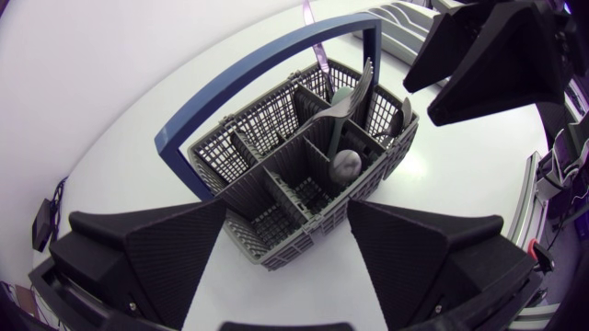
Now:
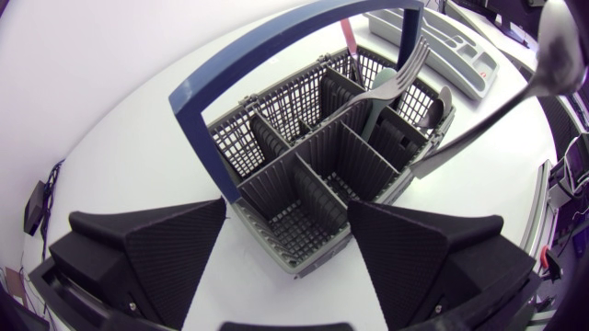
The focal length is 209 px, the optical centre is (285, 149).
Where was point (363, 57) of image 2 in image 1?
[333, 69]
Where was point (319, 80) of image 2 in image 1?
[292, 95]
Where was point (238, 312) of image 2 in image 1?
[235, 307]
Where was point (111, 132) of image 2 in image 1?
[111, 149]
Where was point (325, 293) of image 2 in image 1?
[309, 288]
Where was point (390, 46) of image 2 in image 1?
hidden
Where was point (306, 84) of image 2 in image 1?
[278, 100]
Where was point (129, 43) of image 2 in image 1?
[121, 62]
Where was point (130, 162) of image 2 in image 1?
[131, 177]
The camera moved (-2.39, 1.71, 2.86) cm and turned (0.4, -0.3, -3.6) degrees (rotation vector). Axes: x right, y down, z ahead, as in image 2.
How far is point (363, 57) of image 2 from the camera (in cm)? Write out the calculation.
Same point in image 1: (333, 69)
Lens distortion: too large to triangulate
Depth ≈ 23.8 cm
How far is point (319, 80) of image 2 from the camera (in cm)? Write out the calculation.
Same point in image 1: (292, 95)
Lens distortion: small
Corrected for the turn = (292, 95) rotated by (-0.4, 0.3, 3.6) degrees = (296, 97)
Disparity in x = 296 - 319 = -23 px
Pixels from centre = 296 - 285 = 11 px
Depth = (focal length · move right - pixels from centre · move ahead) / disparity = (209 · (-2.39) - 11 · 2.86) / (-23) = (-499.51 - 31.46) / (-23) = -530.97 / (-23) = 23.1 cm
